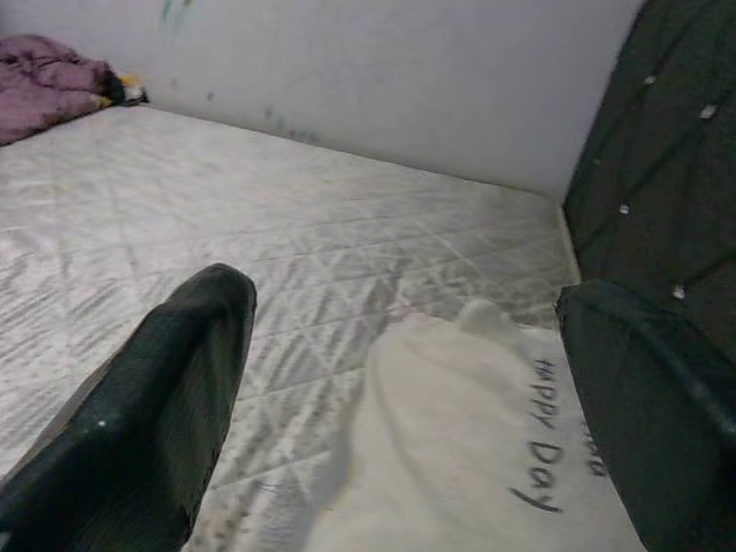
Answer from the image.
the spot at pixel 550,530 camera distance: 12in.
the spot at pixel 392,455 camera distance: 14in.
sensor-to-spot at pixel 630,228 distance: 28in.
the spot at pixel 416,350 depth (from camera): 20in.
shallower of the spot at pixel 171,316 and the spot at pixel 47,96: The spot at pixel 171,316.
